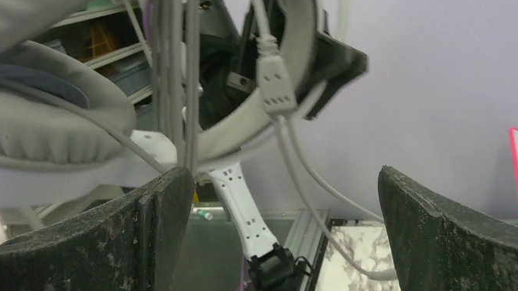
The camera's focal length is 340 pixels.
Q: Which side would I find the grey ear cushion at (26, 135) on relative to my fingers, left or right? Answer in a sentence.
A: To center on the grey ear cushion at (26, 135), the arm must translate left.
